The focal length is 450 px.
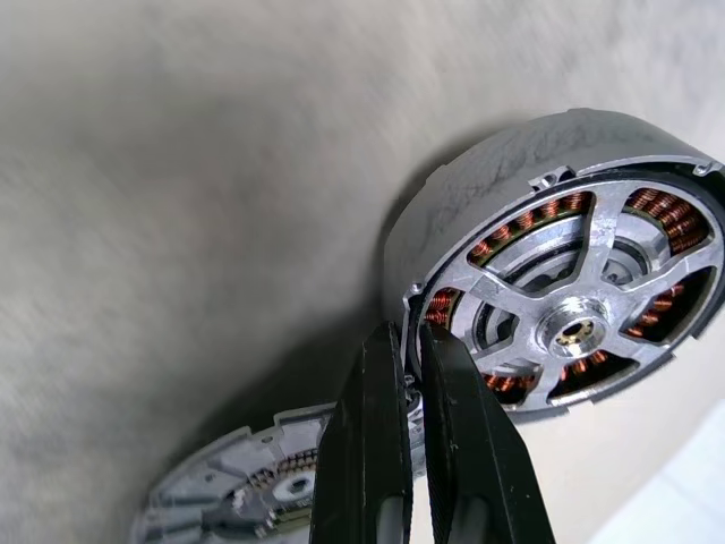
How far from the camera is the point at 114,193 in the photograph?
0.078 meters

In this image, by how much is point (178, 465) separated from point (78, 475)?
0.069 feet

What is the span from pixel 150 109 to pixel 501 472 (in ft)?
0.262

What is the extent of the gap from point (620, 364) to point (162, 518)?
12.7 centimetres

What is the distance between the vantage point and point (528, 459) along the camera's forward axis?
65mm

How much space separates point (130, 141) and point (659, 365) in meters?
0.140

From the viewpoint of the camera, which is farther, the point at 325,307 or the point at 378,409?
the point at 325,307

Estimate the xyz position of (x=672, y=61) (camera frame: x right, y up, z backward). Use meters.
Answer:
(0.104, 0.069, -0.146)

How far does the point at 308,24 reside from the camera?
0.082m

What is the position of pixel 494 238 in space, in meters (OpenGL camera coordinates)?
(0.030, 0.007, -0.098)

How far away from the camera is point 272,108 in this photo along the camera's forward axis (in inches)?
3.36

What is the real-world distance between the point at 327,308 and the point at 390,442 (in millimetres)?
52

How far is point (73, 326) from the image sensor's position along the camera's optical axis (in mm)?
84

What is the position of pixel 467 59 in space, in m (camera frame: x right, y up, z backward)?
(0.026, 0.049, -0.103)

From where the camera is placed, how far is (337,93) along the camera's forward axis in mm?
90

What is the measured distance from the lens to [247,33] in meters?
0.078

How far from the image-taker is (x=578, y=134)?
0.284 ft

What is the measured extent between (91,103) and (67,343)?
45mm

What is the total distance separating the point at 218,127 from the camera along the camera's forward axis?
0.082 metres

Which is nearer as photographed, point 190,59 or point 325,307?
point 190,59
